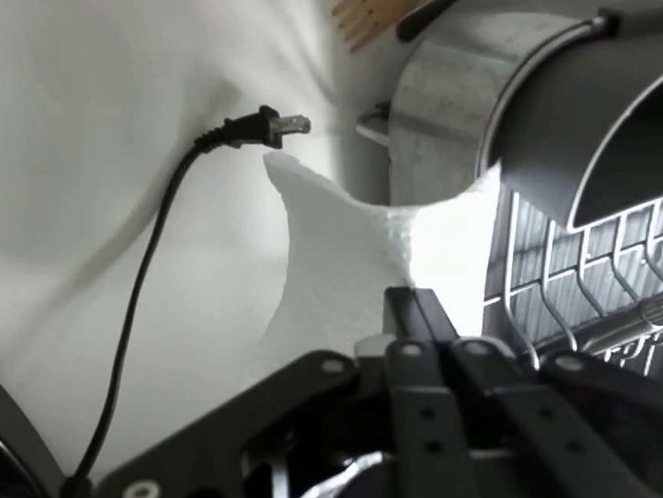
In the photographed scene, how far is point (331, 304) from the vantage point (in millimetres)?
201

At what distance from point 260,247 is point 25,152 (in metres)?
0.129

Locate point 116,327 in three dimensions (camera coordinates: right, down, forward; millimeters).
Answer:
(-119, 43, 307)

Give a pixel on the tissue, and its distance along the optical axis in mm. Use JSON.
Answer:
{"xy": [345, 264], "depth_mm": 190}

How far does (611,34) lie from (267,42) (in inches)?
5.89

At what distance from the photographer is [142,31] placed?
250 millimetres

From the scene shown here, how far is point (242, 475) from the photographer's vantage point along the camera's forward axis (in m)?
0.092

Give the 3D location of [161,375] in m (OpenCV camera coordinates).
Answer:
(-0.102, 0.075, 0.333)

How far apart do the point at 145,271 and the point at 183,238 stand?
2.8 centimetres

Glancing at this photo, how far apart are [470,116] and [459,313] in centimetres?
7.6

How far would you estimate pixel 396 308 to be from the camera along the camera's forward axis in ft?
0.506

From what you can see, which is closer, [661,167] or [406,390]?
[406,390]

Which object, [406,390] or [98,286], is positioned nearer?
[406,390]

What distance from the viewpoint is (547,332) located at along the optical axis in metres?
0.404

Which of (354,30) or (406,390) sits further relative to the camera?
(354,30)

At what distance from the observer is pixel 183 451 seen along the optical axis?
0.093m

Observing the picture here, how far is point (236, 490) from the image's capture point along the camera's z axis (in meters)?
0.086

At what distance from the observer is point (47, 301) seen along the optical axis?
28.4cm
